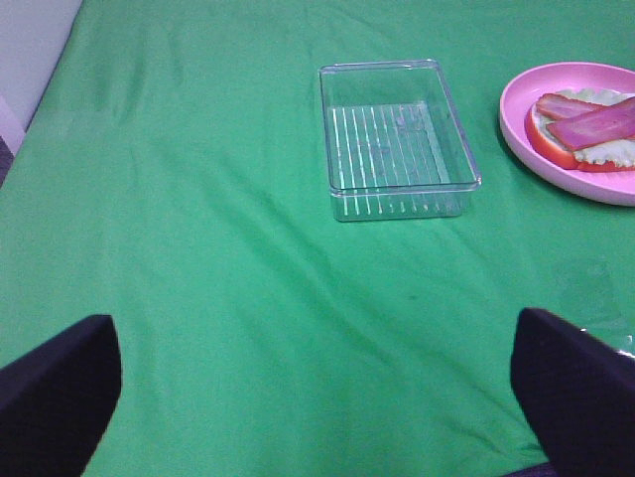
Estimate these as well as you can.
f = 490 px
Q1. The tray seen at (397,139) — depth? Roughly is fine.
A1. 53 cm.

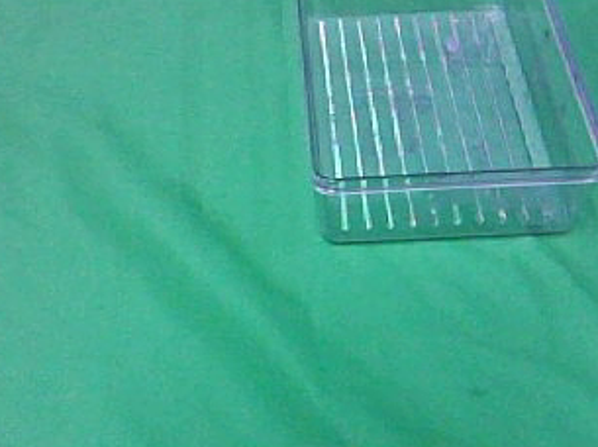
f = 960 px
Q2. The green cloth seen at (53,297) — depth? Roughly is fine.
A2. 44 cm.

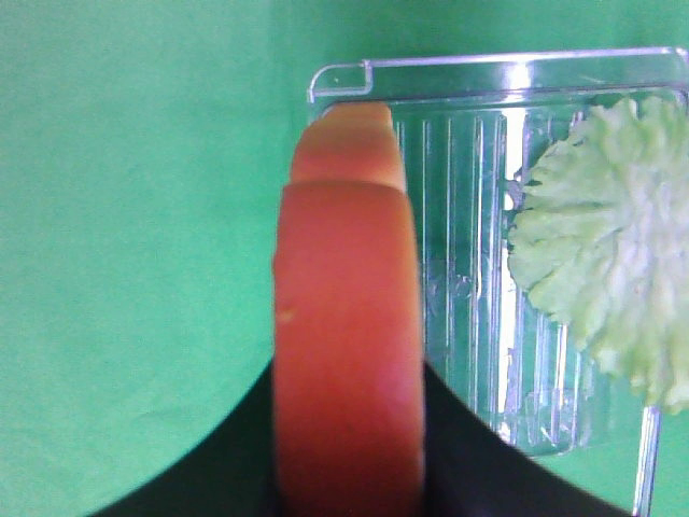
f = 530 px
Q3. The point at (553,246) — depth? Roughly is fine.
A3. 24 cm.

